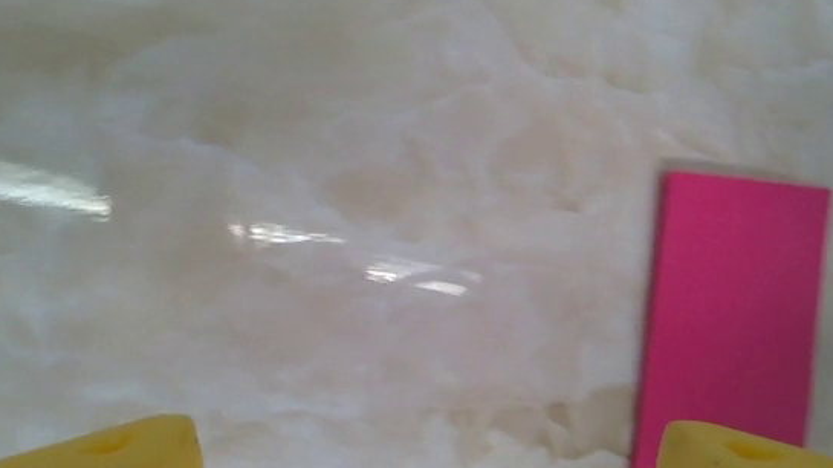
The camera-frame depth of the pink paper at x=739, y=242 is 228 mm.
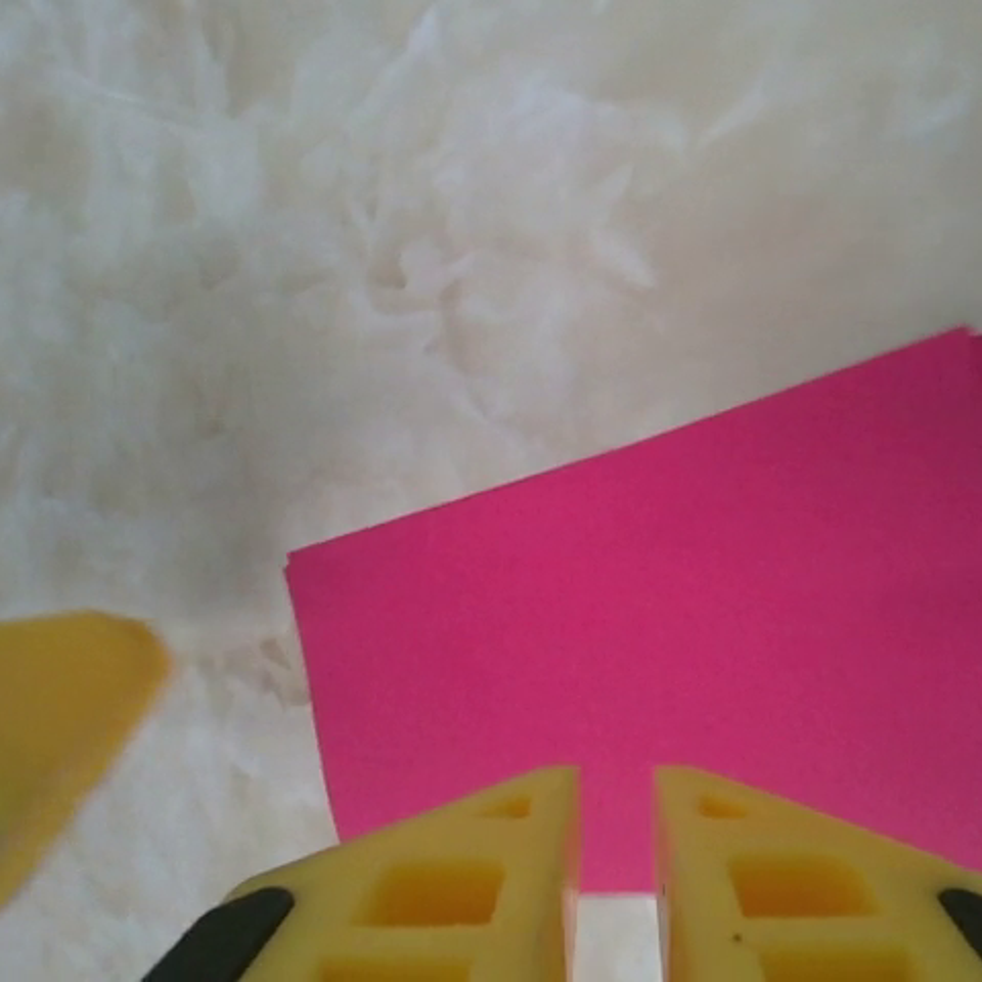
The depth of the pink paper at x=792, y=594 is 154 mm.
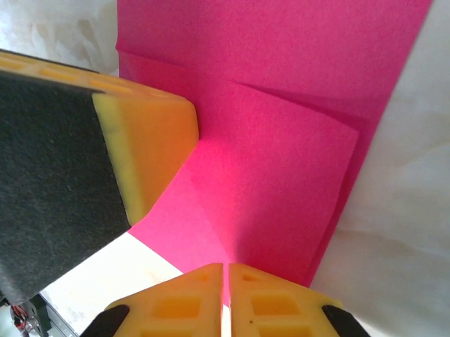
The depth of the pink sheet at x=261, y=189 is 91 mm.
